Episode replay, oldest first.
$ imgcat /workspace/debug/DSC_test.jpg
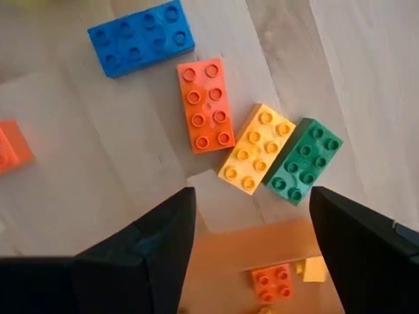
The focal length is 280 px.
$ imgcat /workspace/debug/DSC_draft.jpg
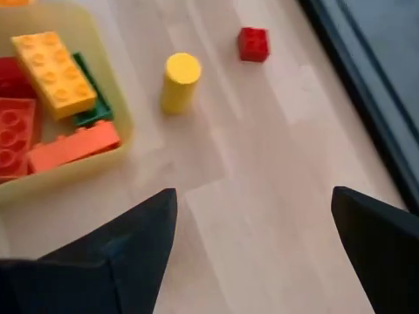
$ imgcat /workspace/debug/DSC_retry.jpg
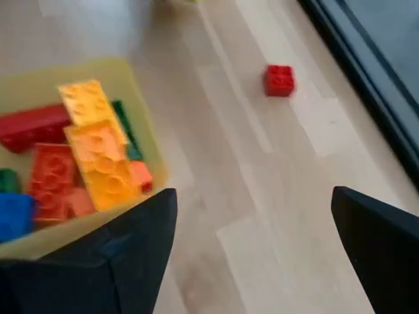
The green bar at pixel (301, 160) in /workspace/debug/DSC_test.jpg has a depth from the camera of 0.219m.
